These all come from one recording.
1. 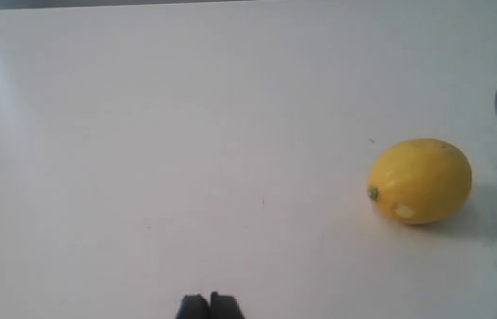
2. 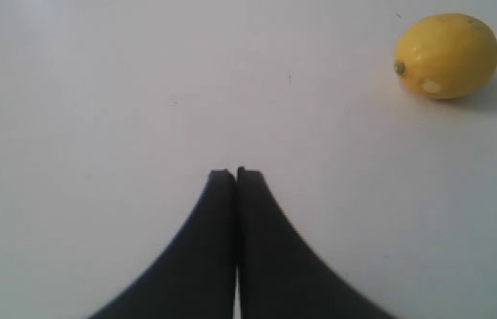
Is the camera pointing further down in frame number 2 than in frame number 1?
yes

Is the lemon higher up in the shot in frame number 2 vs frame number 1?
yes

